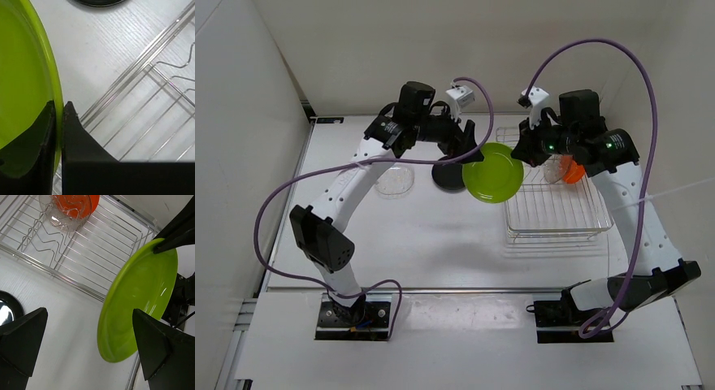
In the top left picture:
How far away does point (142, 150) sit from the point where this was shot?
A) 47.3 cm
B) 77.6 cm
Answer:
A
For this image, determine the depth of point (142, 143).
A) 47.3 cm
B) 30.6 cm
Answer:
A
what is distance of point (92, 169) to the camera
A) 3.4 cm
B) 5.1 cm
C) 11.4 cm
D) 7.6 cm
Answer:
A
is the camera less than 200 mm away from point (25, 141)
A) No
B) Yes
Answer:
B
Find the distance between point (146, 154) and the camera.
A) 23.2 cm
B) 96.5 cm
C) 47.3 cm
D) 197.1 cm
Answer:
C
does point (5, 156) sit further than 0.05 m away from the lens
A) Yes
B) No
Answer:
A
